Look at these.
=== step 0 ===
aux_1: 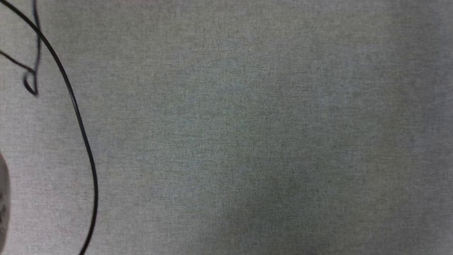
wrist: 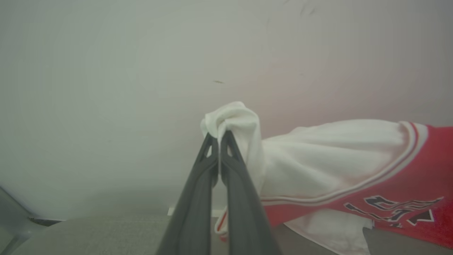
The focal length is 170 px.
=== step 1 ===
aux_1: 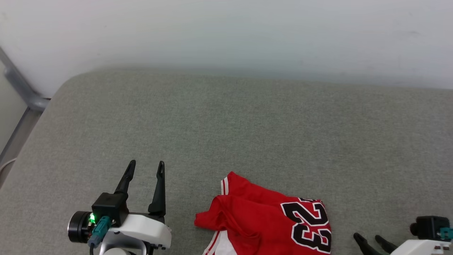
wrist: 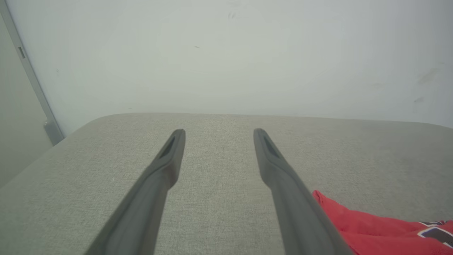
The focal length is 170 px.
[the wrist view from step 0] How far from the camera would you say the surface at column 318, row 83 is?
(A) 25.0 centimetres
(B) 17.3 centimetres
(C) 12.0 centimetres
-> (A) 25.0 centimetres
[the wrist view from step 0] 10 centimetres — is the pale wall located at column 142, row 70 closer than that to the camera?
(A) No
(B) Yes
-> (A) No
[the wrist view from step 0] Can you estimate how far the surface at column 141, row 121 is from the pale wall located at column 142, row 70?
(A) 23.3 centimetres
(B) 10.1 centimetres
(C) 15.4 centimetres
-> (B) 10.1 centimetres
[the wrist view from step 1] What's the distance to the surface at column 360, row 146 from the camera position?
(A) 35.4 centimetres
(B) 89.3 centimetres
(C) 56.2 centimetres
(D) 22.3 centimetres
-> (A) 35.4 centimetres
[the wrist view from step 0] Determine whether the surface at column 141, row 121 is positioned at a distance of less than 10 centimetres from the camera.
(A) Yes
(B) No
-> (B) No
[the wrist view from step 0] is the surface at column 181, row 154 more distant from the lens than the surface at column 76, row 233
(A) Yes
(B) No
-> (A) Yes
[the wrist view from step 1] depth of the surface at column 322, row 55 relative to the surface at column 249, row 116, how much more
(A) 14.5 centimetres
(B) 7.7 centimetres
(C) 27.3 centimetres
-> (B) 7.7 centimetres
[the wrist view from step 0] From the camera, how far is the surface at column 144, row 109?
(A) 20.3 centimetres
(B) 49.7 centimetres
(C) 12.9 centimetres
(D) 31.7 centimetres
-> (D) 31.7 centimetres
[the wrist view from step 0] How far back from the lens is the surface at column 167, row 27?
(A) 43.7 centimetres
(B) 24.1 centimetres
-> (B) 24.1 centimetres
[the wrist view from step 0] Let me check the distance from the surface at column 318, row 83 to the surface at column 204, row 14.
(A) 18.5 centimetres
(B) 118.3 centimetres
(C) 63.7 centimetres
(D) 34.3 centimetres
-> (A) 18.5 centimetres
